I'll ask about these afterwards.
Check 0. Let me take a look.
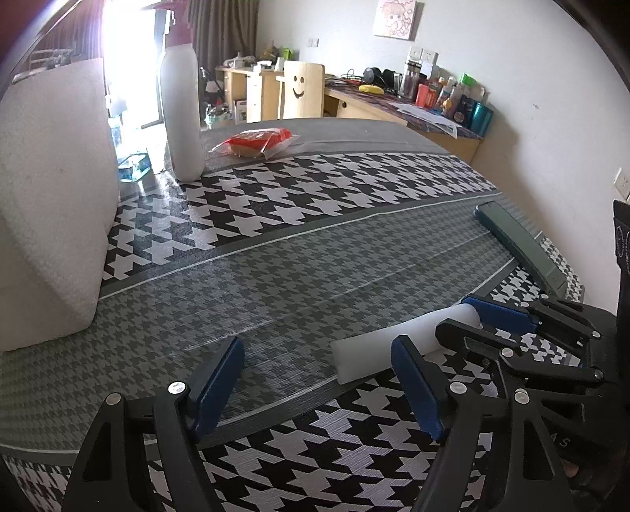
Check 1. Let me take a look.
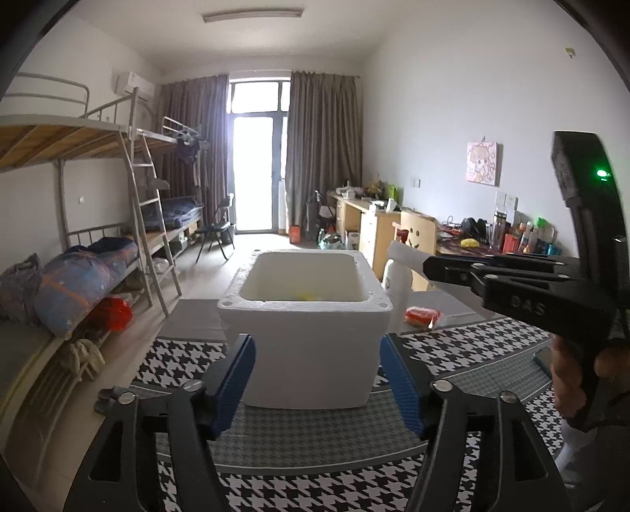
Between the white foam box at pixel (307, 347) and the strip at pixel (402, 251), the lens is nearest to the strip.
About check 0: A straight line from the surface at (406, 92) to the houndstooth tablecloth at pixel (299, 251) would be 1132 mm long.
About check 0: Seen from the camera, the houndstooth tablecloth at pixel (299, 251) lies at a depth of 171 mm.
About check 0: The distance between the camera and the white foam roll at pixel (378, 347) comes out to 119 mm.
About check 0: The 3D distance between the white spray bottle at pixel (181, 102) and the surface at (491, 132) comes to 1148 mm.
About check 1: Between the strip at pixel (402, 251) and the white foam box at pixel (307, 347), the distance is 129 mm.
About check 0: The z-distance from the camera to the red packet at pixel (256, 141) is 239 mm.
